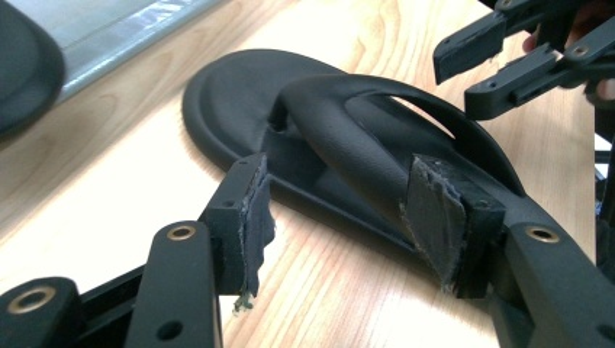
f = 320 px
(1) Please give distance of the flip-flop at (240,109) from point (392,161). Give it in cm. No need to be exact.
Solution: I'd say 11 centimeters.
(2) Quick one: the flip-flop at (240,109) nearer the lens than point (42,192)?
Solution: no
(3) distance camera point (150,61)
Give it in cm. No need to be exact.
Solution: Estimated at 21 centimeters.
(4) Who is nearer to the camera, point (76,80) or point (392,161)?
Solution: Point (392,161), I think.
